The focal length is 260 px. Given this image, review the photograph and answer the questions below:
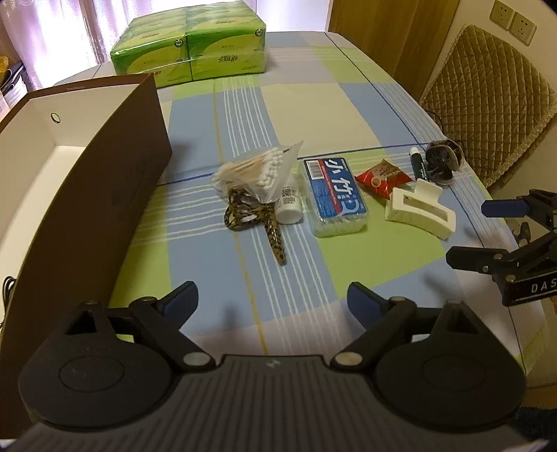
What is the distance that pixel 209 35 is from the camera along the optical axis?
0.322 meters

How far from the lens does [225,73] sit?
0.394m

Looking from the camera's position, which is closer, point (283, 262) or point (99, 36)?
point (283, 262)

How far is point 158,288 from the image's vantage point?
21.9cm

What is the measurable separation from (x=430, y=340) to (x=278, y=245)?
188 millimetres

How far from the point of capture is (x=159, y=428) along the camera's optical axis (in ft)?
0.117

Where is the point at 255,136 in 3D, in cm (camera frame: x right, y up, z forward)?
(-2.5, 11.2, 32.5)

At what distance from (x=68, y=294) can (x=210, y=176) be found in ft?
0.646

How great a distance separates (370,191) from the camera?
0.290m

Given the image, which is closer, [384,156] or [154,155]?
[154,155]

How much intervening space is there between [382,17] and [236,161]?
2.339 feet

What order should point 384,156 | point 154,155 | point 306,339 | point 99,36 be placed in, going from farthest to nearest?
point 99,36, point 384,156, point 154,155, point 306,339

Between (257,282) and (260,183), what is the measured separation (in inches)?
3.50

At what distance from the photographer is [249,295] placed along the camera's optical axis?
22.4cm

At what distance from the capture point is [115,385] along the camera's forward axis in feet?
0.145

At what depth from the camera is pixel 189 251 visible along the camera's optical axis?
0.241 m

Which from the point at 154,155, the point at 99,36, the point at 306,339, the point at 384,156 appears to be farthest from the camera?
the point at 99,36

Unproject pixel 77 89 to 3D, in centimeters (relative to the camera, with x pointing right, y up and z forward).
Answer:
(-23.7, 16.1, 21.3)

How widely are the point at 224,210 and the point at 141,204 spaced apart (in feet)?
0.296

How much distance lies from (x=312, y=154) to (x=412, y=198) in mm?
133

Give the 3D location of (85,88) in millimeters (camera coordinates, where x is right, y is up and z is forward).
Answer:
(-221, 158, 213)

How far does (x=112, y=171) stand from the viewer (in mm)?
186

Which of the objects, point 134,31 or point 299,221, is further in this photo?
point 134,31
